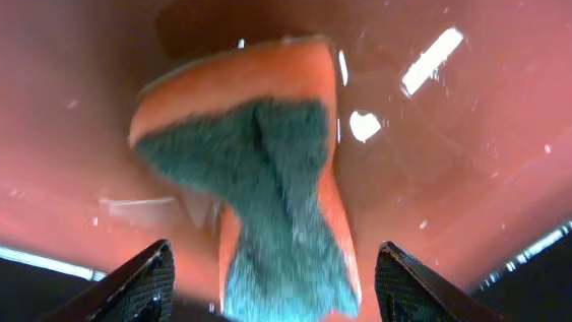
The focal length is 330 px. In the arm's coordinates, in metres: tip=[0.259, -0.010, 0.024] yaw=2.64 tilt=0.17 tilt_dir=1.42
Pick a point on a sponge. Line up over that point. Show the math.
Sponge: at (255, 159)
Going straight down, the gripper lands at: (272, 247)
Gap right in the picture ~ -0.004 m
Gap up in the picture ~ 0.033 m
Picture right, in the arm's axes = (cos(yaw), sin(yaw)) = (cos(2.64), sin(2.64)) = (-0.877, 0.481)
Picture up, in the arm's axes = (-sin(yaw), cos(yaw)) = (-0.481, -0.877)
Move = gap right * picture right + gap up * picture up = -0.004 * (-0.877, 0.481) + 0.033 * (-0.481, -0.877) = (-0.012, -0.031) m
Goal = tip + move = (0.259, -0.010) + (-0.012, -0.031) = (0.247, -0.041) m
Distance to move = sqrt((-0.012)**2 + (-0.031)**2) = 0.033 m
Lined up before moving (within 0.02 m)? 0.033 >= 0.02, so no
